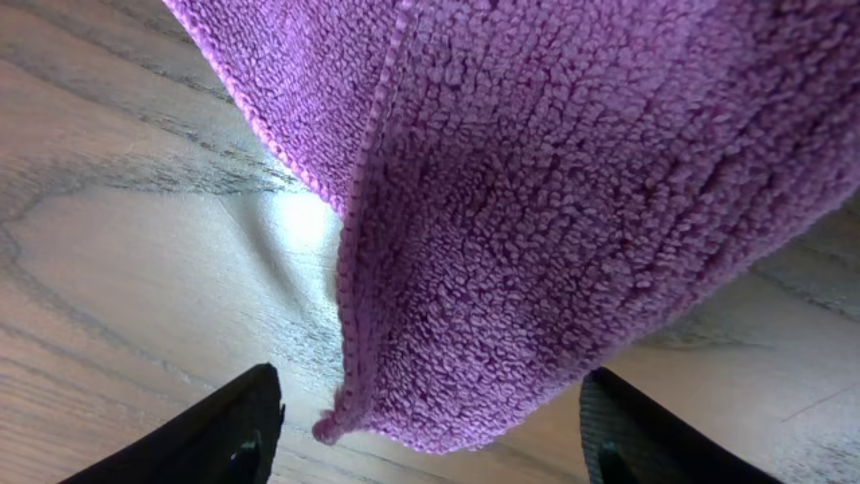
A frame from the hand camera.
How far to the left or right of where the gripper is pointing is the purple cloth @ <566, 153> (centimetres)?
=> Should be 2.5 centimetres to the right.
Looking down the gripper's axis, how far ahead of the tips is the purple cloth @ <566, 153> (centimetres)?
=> About 0.5 centimetres along the axis.
